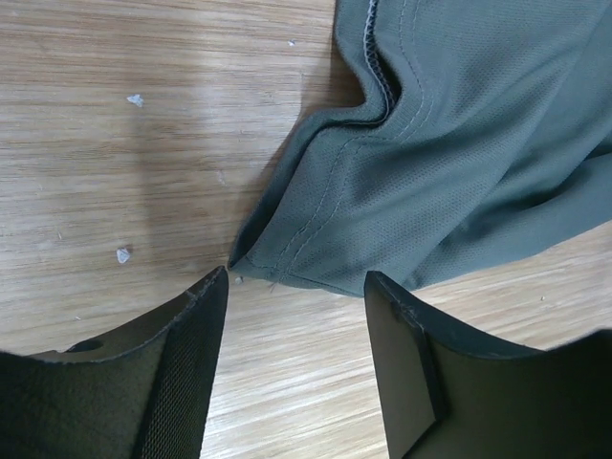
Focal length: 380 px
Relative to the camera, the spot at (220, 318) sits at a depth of 13 cm.
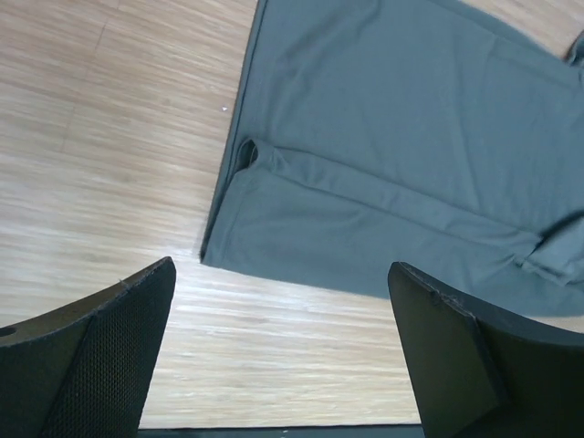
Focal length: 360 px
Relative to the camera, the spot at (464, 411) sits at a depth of 9 cm.
